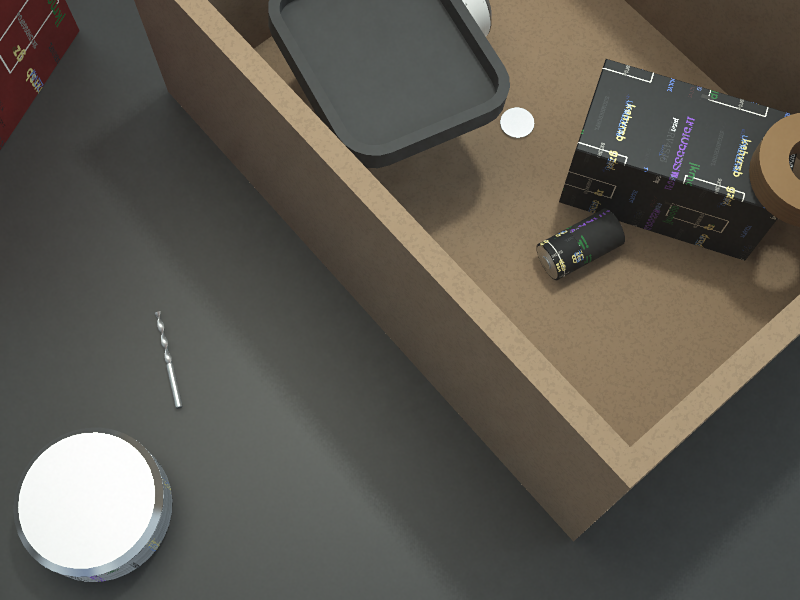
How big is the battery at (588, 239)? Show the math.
Actual size ≈ 5.5 cm
Edges: (542, 265), (619, 223)
Size in pixels = √((619 − 542)² + (265 − 223)²) = 88 px
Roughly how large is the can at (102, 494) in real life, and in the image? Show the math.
Actual size ≈ 8.3 cm
Edges: (37, 560), (147, 450)
Size in pixels = √((147 − 37)² + (560 − 450)²) = 156 px
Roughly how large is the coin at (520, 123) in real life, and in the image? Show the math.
Actual size ≈ 2.2 cm
Edges: (500, 123), (533, 123)
Size in pixels = 533 − 500 = 33 px
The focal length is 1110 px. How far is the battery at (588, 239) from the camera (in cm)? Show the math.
Distance from the camera = focal length × actual size ÷ size in pixels = 1110 × 5.5 ÷ 88 = 69.4 cm
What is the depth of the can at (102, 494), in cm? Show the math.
Distance from the camera = focal length × actual size ÷ size in pixels = 1110 × 8.3 ÷ 156 = 59.1 cm
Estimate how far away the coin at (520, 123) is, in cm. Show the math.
Distance from the camera = focal length × actual size ÷ size in pixels = 1110 × 2.2 ÷ 33 = 74.0 cm
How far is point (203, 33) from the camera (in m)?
0.581
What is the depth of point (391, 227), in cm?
53.9
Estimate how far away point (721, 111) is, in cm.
66.7
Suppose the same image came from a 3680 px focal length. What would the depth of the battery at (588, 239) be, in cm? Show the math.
Distance from the camera = focal length × actual size ÷ size in pixels = 3680 × 5.5 ÷ 88 = 230.0 cm
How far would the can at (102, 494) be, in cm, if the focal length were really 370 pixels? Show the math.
Distance from the camera = focal length × actual size ÷ size in pixels = 370 × 8.3 ÷ 156 = 19.7 cm
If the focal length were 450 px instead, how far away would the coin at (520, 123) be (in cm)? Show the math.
Distance from the camera = focal length × actual size ÷ size in pixels = 450 × 2.2 ÷ 33 = 30.0 cm
